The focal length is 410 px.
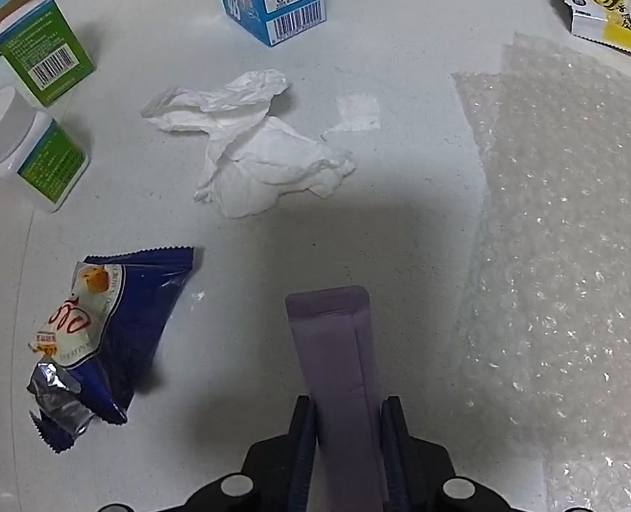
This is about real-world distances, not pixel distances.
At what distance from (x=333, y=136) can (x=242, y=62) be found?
0.08 meters

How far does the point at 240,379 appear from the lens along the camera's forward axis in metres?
0.15

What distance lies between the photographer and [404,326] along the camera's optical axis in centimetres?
15.0

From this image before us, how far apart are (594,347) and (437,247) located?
0.08 metres

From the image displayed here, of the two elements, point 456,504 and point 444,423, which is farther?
point 444,423

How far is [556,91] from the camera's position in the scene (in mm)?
188

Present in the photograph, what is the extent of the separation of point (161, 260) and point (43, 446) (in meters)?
0.11

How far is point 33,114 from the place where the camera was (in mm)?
161

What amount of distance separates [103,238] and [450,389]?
17.5cm

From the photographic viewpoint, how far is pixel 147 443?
5.72 inches

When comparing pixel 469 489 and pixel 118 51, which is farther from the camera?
pixel 118 51

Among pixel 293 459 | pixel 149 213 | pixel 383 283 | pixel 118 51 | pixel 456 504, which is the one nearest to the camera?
pixel 456 504

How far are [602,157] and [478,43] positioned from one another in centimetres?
9.9

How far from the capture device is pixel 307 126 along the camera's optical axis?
19.3 centimetres

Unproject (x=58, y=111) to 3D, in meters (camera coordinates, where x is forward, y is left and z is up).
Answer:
(0.235, 0.183, 0.108)

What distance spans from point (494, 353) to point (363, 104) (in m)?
0.13

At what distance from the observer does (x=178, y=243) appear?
0.582 feet

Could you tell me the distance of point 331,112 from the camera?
194 millimetres

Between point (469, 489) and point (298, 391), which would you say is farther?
point (298, 391)

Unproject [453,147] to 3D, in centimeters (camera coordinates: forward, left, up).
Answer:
(17.9, -6.3, 5.3)

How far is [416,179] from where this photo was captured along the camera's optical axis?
17.4 cm

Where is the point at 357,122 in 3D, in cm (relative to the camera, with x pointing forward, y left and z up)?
(19.0, -1.9, 6.6)

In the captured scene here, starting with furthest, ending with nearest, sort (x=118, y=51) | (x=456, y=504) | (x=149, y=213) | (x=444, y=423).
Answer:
(x=118, y=51) > (x=149, y=213) > (x=444, y=423) > (x=456, y=504)
